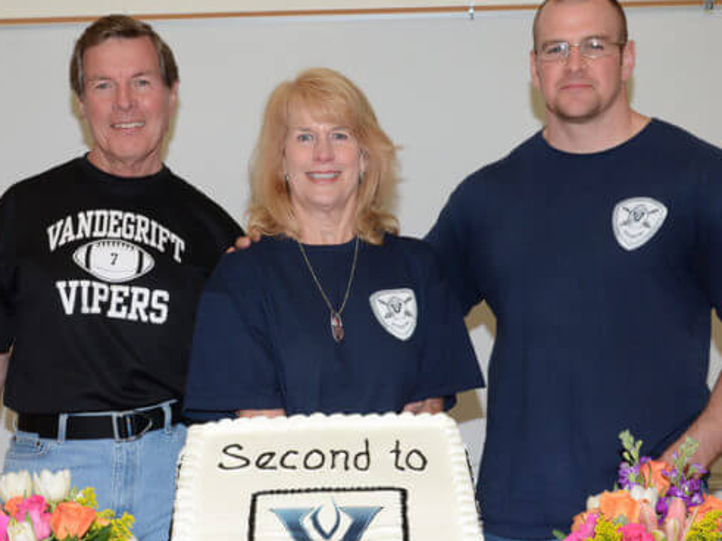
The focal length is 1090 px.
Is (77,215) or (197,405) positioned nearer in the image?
(197,405)

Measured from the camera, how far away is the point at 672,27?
12.2ft

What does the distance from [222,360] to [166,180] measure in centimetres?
74

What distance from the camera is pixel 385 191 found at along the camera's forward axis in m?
2.30

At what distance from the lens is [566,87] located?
242cm

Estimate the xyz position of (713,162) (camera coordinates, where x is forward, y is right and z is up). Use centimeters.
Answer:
(239, 75, 23)

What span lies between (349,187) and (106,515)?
85cm

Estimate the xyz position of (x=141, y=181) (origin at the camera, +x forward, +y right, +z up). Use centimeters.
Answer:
(263, -53, 21)

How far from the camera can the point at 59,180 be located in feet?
8.59

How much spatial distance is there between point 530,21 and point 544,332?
1722 mm

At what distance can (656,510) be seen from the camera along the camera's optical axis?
1640 mm

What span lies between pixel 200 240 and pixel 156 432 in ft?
1.55

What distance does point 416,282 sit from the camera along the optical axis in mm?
2197

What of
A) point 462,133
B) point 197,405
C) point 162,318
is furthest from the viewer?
point 462,133

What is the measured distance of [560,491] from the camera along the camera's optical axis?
2217 millimetres

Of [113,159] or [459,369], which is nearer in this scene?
[459,369]

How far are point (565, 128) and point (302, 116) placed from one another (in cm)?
65

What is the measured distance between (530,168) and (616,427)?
2.05 ft

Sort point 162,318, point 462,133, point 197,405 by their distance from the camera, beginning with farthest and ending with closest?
point 462,133 → point 162,318 → point 197,405

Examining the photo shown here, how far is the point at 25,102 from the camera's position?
11.9 ft

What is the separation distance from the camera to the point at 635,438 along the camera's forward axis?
7.30 feet

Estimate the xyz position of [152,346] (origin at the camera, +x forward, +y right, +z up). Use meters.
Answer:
(2.43, -0.47, -0.17)

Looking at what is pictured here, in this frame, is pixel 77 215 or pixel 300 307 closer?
pixel 300 307
